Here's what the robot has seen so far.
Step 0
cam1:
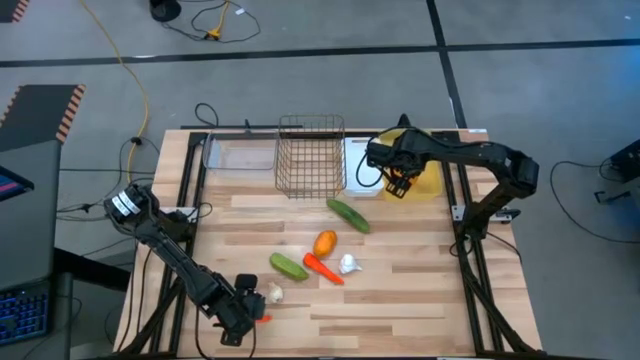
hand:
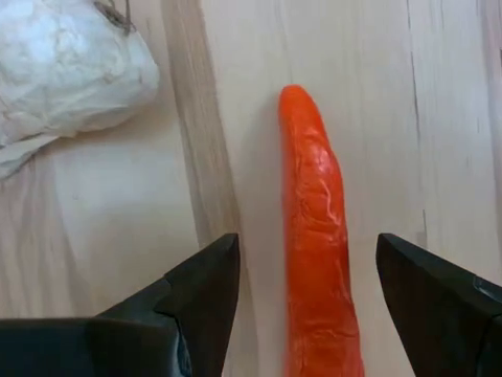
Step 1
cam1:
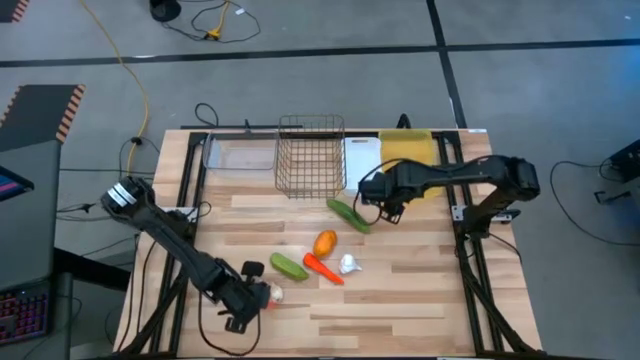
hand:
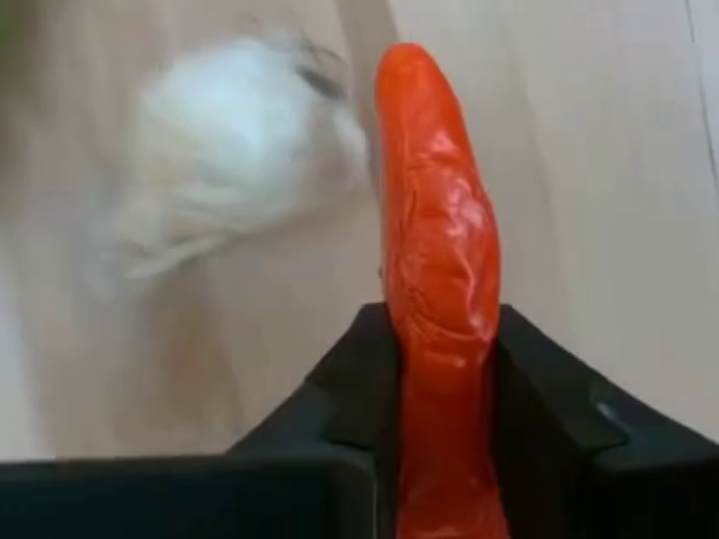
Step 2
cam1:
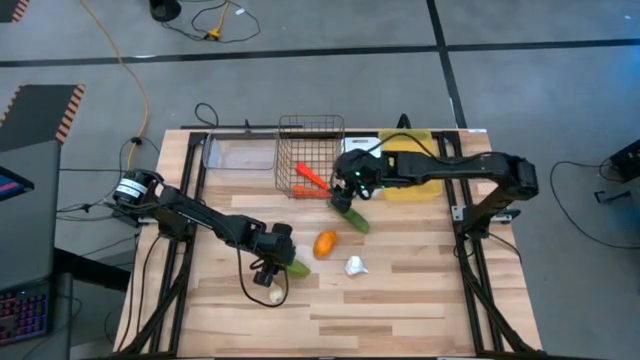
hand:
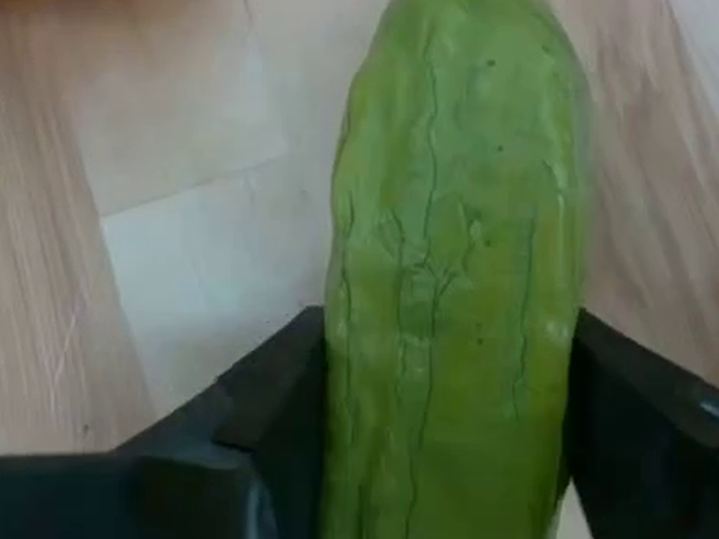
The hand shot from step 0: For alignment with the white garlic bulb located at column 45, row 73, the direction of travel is left.
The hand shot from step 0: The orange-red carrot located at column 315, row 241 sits 0.7 centimeters from the gripper's fingertips.
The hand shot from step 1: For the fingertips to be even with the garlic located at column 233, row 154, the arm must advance 0.9 centimeters.
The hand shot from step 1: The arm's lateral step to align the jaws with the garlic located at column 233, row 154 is 3.7 centimeters to the left.
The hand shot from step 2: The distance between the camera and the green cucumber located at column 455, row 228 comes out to 8.5 centimeters.
